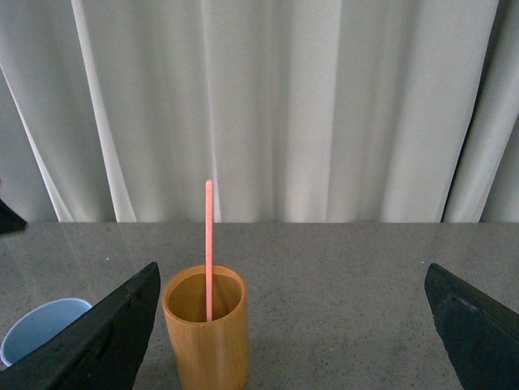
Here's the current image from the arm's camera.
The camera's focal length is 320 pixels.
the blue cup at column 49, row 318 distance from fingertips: 337 millimetres.
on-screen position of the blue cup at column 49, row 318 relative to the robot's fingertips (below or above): Below.
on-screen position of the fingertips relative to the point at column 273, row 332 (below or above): Above.
